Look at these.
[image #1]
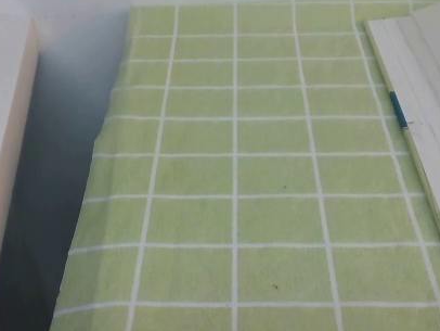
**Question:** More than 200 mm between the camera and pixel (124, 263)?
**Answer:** yes

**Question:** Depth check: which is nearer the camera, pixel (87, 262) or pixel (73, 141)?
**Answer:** pixel (87, 262)

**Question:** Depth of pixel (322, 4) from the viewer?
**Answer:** about 587 mm

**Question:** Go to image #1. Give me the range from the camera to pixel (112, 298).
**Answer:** about 334 mm

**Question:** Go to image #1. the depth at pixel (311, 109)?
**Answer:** about 463 mm

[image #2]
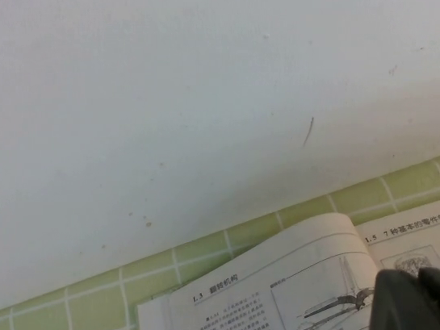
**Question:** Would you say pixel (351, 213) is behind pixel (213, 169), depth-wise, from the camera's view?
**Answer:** yes

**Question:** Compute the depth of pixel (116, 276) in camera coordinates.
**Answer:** about 464 mm

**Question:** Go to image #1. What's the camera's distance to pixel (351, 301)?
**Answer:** about 325 mm

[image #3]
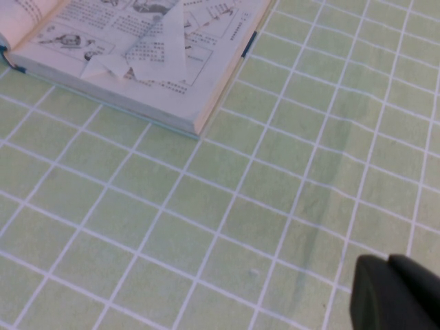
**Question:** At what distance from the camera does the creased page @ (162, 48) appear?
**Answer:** about 395 mm

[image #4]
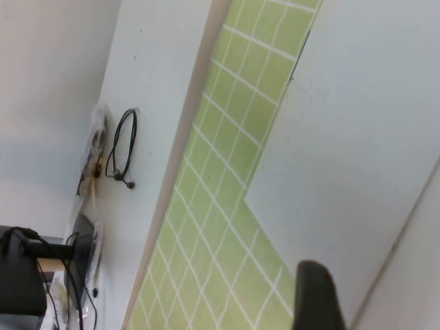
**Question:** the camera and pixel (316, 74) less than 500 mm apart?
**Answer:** yes

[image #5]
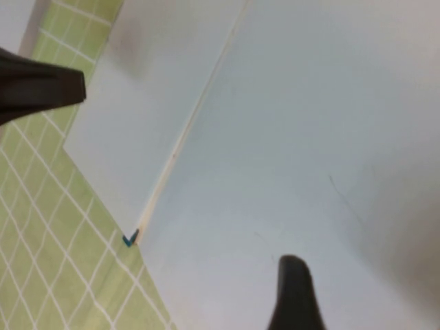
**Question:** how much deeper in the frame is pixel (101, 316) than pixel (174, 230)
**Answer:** about 58 mm

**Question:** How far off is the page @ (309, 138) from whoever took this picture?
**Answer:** about 203 mm

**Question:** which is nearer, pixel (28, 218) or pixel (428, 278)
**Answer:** pixel (428, 278)

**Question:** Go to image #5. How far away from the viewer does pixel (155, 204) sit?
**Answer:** about 279 mm

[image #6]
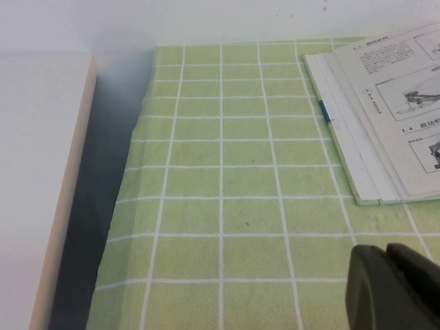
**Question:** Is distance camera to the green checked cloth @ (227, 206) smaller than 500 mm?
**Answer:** yes

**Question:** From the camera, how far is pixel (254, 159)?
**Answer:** about 399 mm

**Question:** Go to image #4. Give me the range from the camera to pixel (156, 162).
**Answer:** about 674 mm

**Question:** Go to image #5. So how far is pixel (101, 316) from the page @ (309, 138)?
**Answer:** about 216 mm

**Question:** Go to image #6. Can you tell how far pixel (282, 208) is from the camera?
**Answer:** about 350 mm

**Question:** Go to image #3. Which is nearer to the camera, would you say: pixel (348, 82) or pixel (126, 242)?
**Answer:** pixel (126, 242)

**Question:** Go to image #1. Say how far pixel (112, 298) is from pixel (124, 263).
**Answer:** about 25 mm

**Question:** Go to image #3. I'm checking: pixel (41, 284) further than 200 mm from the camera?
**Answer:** yes

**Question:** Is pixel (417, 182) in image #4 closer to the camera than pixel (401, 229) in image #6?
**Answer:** yes

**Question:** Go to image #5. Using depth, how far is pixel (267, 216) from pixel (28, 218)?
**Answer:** about 322 mm

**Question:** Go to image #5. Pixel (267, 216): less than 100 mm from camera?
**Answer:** no

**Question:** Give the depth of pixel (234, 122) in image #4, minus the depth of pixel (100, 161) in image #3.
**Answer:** 127 mm

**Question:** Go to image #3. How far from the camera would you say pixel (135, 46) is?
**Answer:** about 393 mm

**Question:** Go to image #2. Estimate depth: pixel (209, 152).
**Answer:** about 363 mm

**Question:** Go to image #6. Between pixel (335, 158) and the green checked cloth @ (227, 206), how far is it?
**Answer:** about 120 mm

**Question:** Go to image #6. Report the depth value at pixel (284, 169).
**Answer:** about 388 mm

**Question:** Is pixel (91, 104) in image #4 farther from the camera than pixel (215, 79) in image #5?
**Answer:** yes

